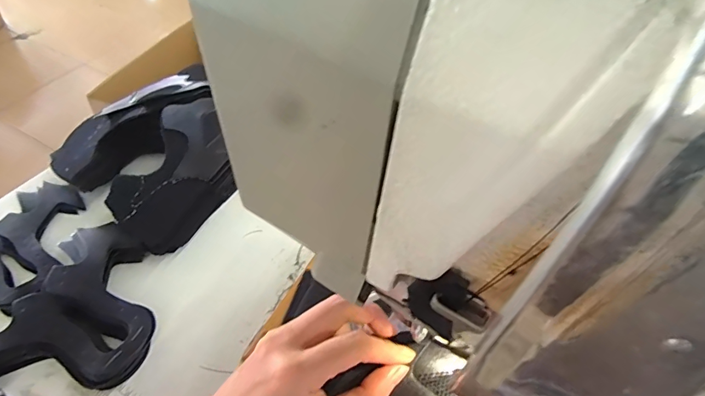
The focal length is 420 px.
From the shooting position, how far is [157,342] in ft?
1.45

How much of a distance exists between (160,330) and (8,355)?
14.0cm

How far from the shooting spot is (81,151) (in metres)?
0.53

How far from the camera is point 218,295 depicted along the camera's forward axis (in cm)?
47.7

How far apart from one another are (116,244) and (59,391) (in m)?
0.16

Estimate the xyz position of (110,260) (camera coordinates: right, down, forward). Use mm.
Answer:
(-283, 73, 466)

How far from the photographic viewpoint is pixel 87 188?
1.748 feet

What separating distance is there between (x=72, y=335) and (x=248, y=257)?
201 millimetres

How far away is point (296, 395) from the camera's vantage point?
217 mm

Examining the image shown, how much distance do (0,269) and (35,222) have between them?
0.253ft

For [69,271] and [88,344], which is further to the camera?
[69,271]

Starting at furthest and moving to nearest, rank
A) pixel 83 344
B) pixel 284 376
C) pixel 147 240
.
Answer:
pixel 147 240 → pixel 83 344 → pixel 284 376

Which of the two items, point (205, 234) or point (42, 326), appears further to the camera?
point (205, 234)

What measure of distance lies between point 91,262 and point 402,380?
383 millimetres

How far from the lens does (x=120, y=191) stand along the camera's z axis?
0.49m

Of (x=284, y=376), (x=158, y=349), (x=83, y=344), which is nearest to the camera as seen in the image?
(x=284, y=376)

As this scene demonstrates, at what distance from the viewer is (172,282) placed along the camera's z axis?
490 millimetres

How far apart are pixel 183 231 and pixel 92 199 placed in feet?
0.56

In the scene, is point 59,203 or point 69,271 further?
point 59,203

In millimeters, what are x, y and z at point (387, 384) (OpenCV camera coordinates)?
(18, 107, 244)

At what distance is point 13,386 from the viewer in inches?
15.33

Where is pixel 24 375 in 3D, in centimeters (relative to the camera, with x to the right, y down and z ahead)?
(-33.5, 18.1, 39.8)

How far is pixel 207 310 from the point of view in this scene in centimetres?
46.6
